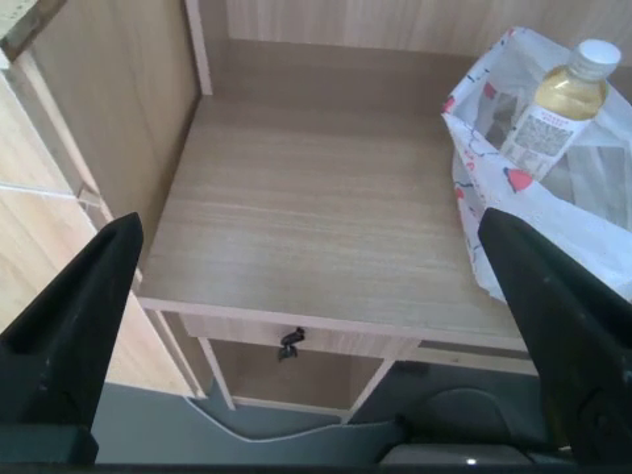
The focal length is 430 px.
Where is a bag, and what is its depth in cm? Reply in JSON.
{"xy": [606, 204], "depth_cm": 48.1}
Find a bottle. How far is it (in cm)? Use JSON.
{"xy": [572, 94], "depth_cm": 39.9}
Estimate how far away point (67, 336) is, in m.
0.086
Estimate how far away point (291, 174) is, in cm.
51.7
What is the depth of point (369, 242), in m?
0.465
